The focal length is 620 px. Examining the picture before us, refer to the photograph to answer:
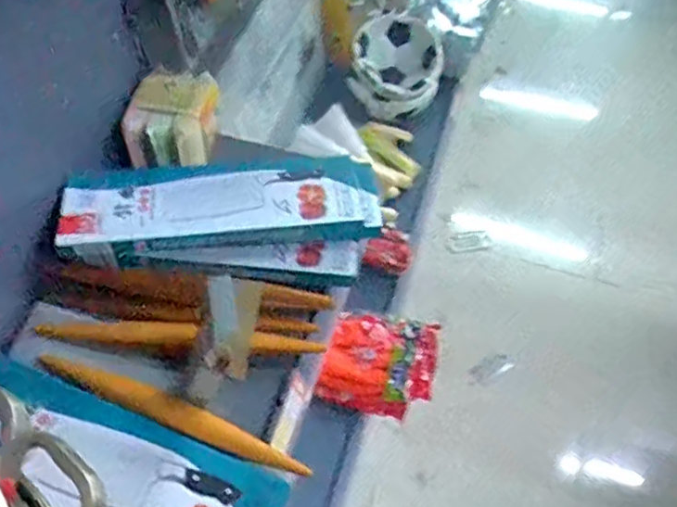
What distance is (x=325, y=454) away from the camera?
110.8 centimetres

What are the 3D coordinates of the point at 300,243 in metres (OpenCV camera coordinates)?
(-0.043, -0.011, 0.700)

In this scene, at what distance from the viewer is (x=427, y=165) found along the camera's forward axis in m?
1.39

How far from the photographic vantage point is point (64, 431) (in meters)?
0.56

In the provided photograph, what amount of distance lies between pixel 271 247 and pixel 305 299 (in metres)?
0.07

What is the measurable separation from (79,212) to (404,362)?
60.1 cm

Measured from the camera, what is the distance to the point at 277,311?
66.0cm

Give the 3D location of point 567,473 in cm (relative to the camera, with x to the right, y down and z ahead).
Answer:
(45.8, 44.0, 124.8)

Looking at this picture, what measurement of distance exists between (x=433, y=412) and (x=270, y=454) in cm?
75.8

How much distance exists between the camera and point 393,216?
1300mm

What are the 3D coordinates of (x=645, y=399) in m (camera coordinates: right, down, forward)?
(0.648, 0.307, 1.314)

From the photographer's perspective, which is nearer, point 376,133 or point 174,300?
point 174,300

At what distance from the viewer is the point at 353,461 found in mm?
1136

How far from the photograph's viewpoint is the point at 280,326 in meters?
0.66

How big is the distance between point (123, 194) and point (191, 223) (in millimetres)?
84

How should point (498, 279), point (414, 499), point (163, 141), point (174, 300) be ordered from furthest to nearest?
point (498, 279), point (414, 499), point (163, 141), point (174, 300)

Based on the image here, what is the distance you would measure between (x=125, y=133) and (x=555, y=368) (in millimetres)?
1235

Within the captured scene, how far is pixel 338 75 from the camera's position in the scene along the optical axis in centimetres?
138.9

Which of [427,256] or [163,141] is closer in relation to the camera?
[163,141]

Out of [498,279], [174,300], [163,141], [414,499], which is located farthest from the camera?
[498,279]

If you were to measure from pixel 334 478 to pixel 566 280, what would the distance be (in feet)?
2.53

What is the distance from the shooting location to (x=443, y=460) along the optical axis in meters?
1.24

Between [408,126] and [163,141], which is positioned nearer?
[163,141]
